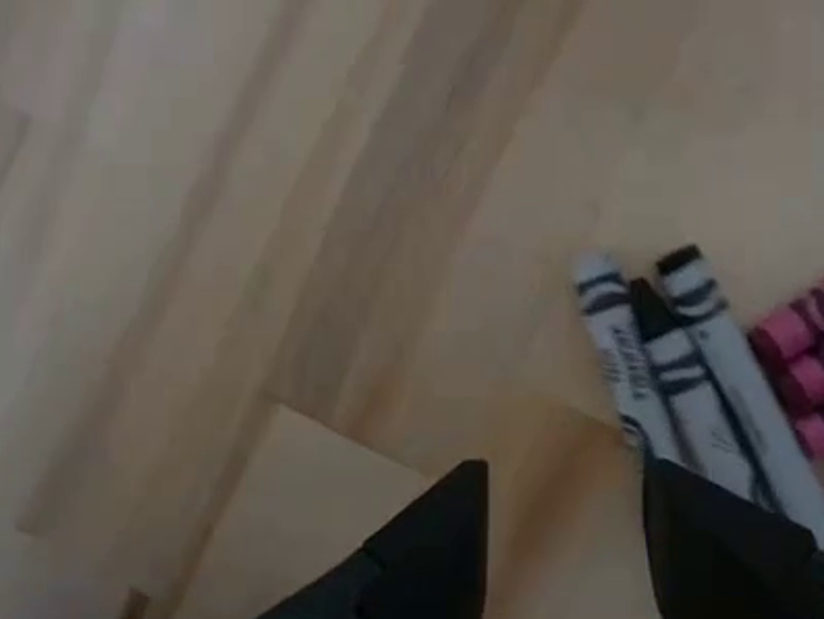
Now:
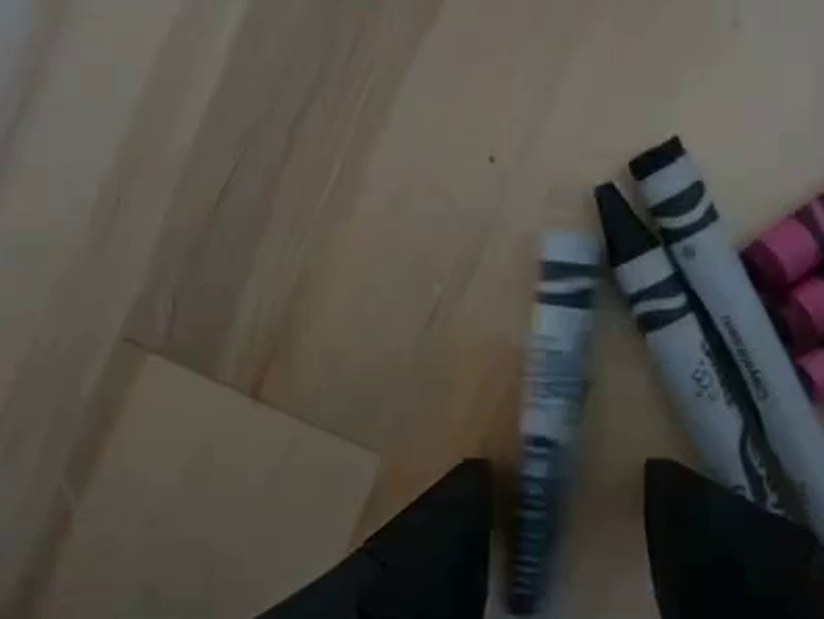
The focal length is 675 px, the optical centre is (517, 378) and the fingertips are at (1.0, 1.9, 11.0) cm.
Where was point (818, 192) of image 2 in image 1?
[809, 287]
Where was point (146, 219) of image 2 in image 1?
[284, 300]
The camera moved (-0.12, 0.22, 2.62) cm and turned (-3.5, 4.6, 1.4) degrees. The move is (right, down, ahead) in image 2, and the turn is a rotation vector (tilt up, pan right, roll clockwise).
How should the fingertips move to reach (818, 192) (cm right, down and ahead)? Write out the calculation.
Same point in image 1: (809, 287)
Lens distortion: small
Corrected for the turn = (809, 287) rotated by (3.5, -4.6, -1.4) degrees = (747, 242)
Shift in x = 747 - 818 = -71 px
Pixels from centre = 747 - 517 = 230 px
Depth = (focal length * move right - pixels from centre * move ahead) / shift = (675 * (-0.12) - 230 * 2.62) / (-71) = (-81 - 602.6) / (-71) = -683.6 / (-71) = 9.6 cm
Right of the camera = (x - centre x) * depth / focal length = (818 - 517) * 9.6 / 675 = 4.3 cm
Down from the camera = (y - centre y) * depth / focal length = (192 - 378) * 9.6 / 675 = -2.6 cm
Offset = (right, down, depth) - fingertips = (4.3, -2.6, 9.6) - (1.0, 1.9, 11.0) = (3.3, -4.5, -1.4) cm
Would the fingertips close on that exact spot? no
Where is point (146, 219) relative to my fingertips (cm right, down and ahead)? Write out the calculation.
Same point in image 1: (284, 300)
Lens distortion: small
Corrected for the turn = (284, 300) rotated by (3.5, -4.6, -1.4) degrees = (217, 261)
Shift in x = 217 - 146 = 71 px
Pixels from centre = 217 - 517 = -300 px
Depth = (focal length * move right - pixels from centre * move ahead) / shift = (675 * (-0.12) - (-300) * 2.62) / 71 = (-81 - (-786)) / 71 = 705 / 71 = 9.9 cm
Right of the camera = (x - centre x) * depth / focal length = (146 - 517) * 9.9 / 675 = -5.4 cm
Down from the camera = (y - centre y) * depth / focal length = (219 - 378) * 9.9 / 675 = -2.3 cm
Offset = (right, down, depth) - fingertips = (-5.4, -2.3, 9.9) - (1.0, 1.9, 11.0) = (-6.4, -4.2, -1.1) cm
Would the fingertips close on that exact spot? no
